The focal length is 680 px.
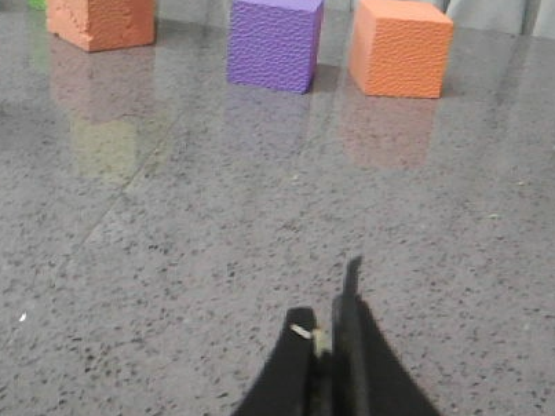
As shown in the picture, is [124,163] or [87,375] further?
[124,163]

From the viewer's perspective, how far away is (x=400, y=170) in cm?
39.1

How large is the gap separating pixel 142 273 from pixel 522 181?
0.232m

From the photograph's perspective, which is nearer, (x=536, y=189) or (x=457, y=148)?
(x=536, y=189)

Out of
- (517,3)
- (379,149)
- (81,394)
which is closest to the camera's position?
(81,394)

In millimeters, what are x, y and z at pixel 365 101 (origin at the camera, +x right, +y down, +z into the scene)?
(65, -78, 491)

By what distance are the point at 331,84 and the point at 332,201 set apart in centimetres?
19.2

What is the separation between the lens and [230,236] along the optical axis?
0.312m

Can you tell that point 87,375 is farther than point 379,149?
No

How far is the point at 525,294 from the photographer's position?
0.292m

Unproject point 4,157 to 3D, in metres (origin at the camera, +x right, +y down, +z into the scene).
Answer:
(-0.140, -0.026, 0.360)

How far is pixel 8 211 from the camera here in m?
0.314

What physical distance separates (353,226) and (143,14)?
302 millimetres

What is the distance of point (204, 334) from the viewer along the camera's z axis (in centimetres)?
25.2

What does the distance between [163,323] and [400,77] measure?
1.014ft

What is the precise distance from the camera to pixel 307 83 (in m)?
0.491

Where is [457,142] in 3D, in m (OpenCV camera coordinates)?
(0.119, -0.043, 0.438)

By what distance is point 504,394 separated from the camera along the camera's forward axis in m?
0.237

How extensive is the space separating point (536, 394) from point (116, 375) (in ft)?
0.474

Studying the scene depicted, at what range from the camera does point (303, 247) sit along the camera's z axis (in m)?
0.309

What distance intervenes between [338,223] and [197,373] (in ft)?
0.397

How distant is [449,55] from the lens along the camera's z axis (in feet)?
2.053

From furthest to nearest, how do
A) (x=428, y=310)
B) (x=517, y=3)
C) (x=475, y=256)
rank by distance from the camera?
1. (x=517, y=3)
2. (x=475, y=256)
3. (x=428, y=310)
